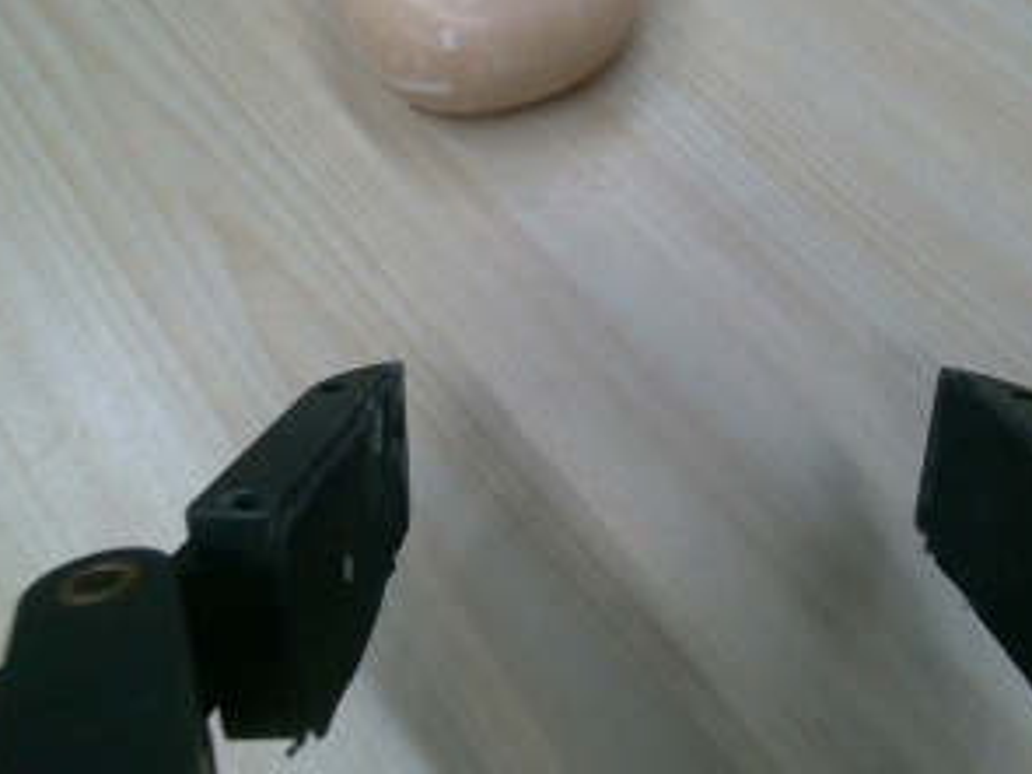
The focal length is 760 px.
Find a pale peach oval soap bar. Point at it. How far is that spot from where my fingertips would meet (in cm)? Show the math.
Where the fingertips would meet: at (650, 397), depth ≈ 11.2 cm
Pale peach oval soap bar: at (484, 15), depth ≈ 11.8 cm
Ahead = object depth - fingertip depth = 11.8 - 11.2 = 0.6 cm
Right of the fingertips ≈ -2.5 cm
Down from the fingertips ≈ -5.9 cm
Straight-line distance = √(ahead² + right² + down²) = √(0.6² + (-2.5)² + (-5.9)²) = 6.4 cm
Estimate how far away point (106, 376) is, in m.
0.13
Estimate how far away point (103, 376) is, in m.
0.13
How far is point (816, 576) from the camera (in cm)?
11.5
